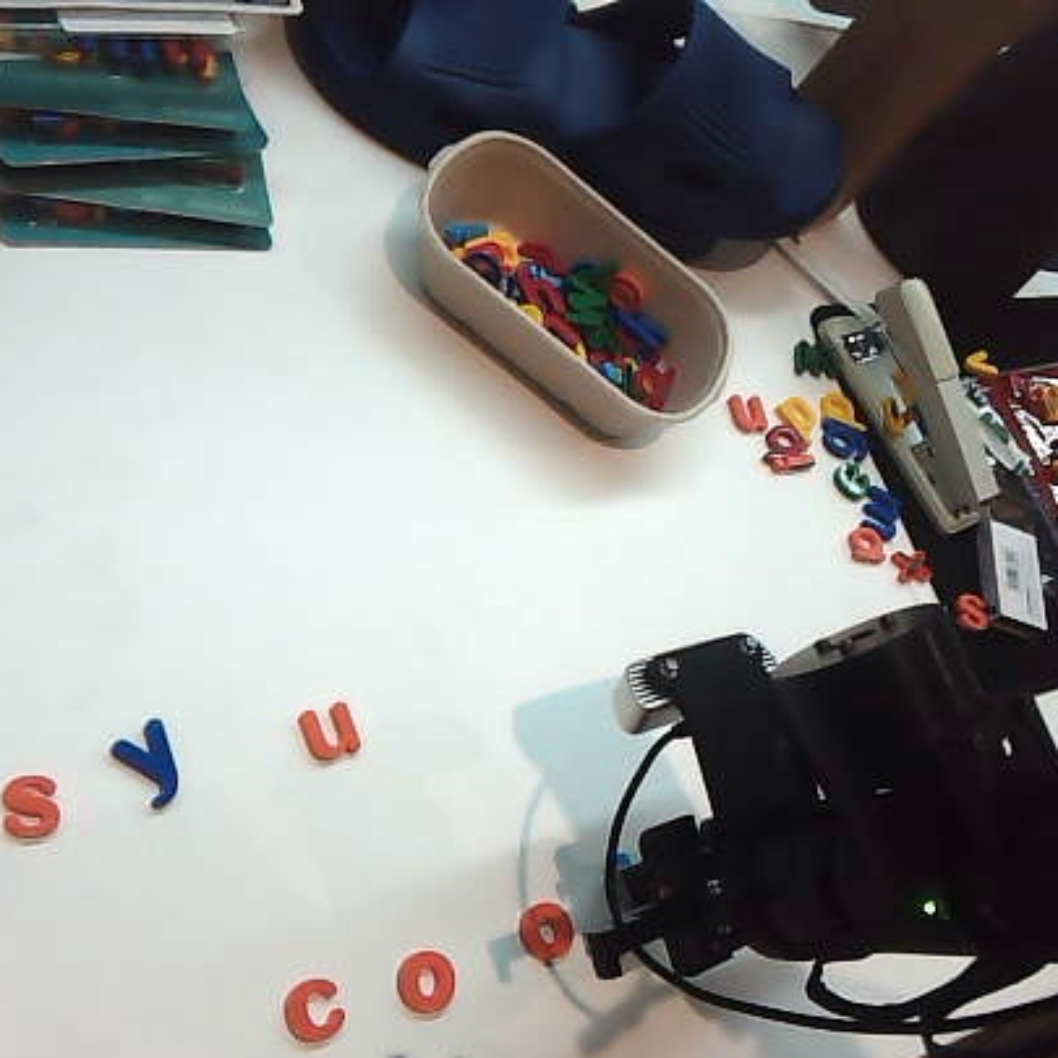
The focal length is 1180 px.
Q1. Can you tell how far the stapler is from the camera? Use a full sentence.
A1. The distance from the camera to the stapler is 30.0 inches.

